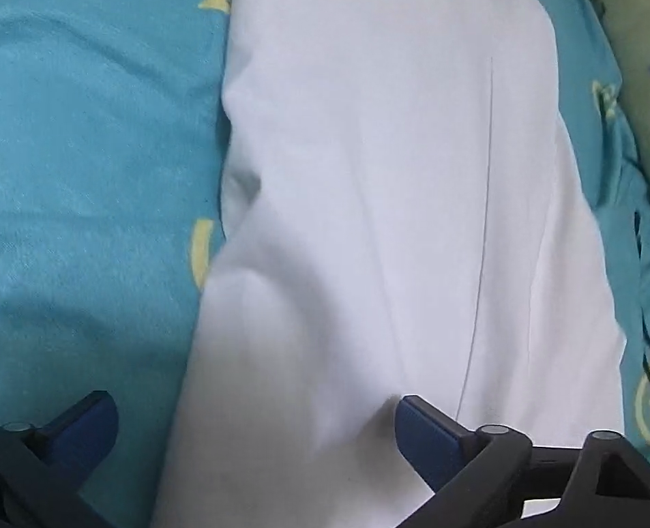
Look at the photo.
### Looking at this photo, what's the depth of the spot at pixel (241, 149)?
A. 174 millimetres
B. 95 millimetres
A.

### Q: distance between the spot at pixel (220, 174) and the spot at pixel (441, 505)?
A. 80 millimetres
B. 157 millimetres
B.

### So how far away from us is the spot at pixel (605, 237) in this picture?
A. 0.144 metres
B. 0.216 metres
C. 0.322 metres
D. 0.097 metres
C.

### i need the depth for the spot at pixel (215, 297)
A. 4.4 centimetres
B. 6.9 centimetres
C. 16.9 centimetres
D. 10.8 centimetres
C.

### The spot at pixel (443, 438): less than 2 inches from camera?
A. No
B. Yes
A.

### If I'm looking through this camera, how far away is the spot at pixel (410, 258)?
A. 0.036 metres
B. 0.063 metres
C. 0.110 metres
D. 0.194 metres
D.

